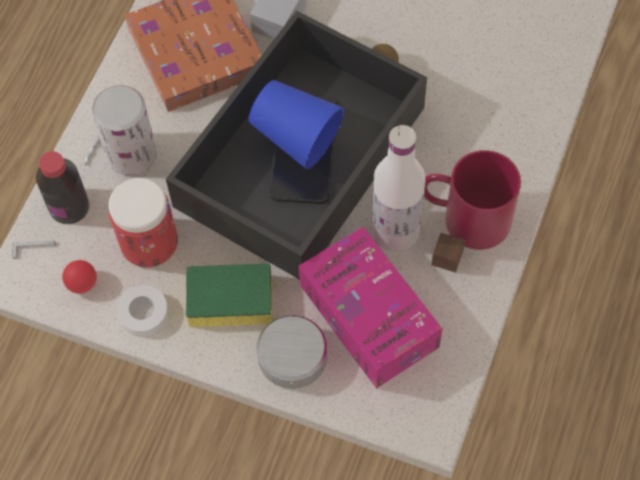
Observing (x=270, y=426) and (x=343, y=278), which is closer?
(x=343, y=278)

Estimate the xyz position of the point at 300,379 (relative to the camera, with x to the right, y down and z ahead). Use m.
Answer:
(-0.023, 0.165, 1.582)

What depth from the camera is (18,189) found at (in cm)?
281.9

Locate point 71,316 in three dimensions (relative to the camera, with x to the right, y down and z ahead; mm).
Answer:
(-308, 95, 1658)

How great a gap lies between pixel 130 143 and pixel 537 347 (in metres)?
1.221

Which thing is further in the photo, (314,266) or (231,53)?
(231,53)

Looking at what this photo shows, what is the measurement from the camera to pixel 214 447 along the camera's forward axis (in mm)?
2560

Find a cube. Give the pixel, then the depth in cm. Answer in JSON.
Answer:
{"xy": [448, 252], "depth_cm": 165.1}

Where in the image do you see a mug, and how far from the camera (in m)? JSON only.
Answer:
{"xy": [482, 190], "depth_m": 1.717}

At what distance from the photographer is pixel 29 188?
2820 millimetres

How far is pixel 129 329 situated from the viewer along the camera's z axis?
1630mm

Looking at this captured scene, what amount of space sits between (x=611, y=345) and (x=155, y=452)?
91.5 centimetres

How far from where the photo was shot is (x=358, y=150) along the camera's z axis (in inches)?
68.99

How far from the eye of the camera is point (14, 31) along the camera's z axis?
9.841 feet

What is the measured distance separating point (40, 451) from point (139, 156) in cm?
104.4

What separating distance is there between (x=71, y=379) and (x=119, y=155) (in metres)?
1.034

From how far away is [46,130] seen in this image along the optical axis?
9.457 feet

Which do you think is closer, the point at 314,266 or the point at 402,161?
the point at 402,161

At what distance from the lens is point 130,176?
1745 millimetres
